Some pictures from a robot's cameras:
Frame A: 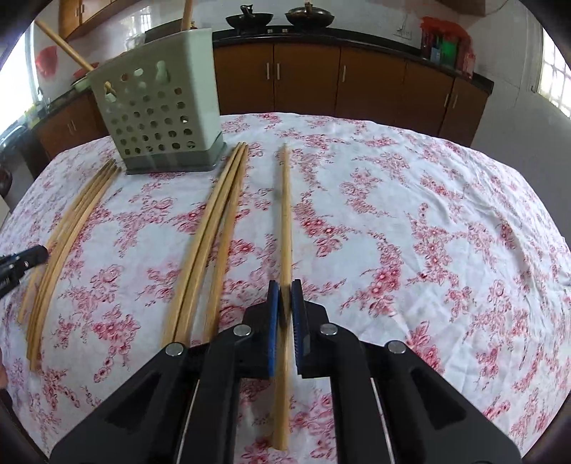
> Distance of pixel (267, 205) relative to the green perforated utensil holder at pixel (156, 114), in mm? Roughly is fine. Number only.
138
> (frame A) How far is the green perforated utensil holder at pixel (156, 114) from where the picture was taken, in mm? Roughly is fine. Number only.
157
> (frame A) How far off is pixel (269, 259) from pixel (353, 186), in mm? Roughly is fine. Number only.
108
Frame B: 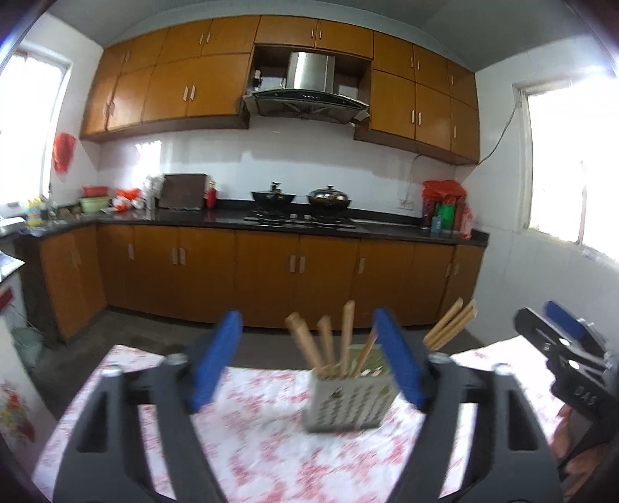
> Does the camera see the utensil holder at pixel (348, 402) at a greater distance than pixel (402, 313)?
no
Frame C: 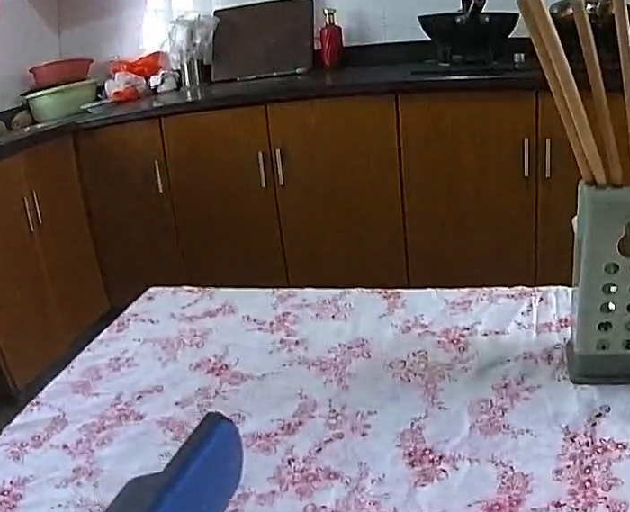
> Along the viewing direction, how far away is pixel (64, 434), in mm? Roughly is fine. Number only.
363
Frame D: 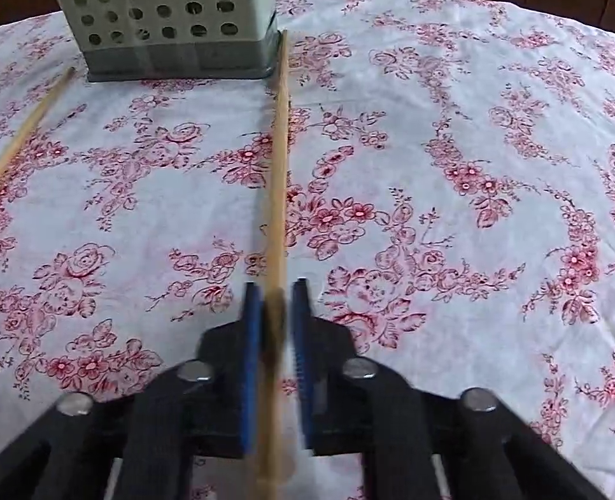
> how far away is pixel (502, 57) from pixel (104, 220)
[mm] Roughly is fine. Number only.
260
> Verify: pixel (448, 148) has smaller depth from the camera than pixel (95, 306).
no
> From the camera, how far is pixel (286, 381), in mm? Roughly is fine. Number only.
118
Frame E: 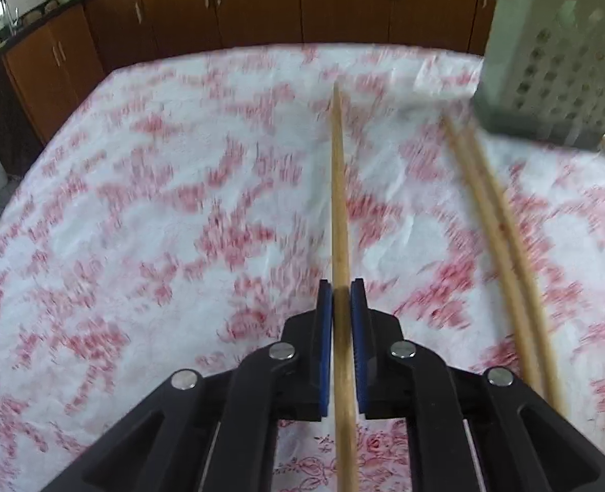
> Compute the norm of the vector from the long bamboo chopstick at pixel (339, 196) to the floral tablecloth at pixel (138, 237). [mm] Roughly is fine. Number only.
117
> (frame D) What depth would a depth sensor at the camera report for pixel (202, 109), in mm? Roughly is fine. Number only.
188
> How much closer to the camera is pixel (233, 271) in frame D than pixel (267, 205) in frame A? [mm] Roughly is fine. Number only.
37
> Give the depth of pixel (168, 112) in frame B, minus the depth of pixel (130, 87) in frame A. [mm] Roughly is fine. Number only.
1139
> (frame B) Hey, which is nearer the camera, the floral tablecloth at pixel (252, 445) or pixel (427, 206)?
floral tablecloth at pixel (252, 445)
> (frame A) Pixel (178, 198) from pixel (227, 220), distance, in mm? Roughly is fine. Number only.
63
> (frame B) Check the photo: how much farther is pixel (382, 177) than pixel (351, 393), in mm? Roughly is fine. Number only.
1651
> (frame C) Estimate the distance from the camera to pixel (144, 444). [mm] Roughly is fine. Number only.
345
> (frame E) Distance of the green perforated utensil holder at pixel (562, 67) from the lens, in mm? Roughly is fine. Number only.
129
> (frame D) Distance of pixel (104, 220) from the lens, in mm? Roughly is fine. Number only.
150
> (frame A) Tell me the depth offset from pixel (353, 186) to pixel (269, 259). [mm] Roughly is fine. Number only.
-52
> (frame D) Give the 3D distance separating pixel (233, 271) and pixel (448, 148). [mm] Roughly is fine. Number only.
112
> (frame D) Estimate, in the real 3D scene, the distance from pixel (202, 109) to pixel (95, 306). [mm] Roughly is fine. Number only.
114
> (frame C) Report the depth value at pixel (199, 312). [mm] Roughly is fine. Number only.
526
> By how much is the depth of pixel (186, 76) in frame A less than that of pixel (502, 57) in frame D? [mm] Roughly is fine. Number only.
90
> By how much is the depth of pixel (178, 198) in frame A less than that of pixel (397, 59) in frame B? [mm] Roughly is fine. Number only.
1135
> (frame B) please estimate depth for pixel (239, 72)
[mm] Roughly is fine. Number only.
1256
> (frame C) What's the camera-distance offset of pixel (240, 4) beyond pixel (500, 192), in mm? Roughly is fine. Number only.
596
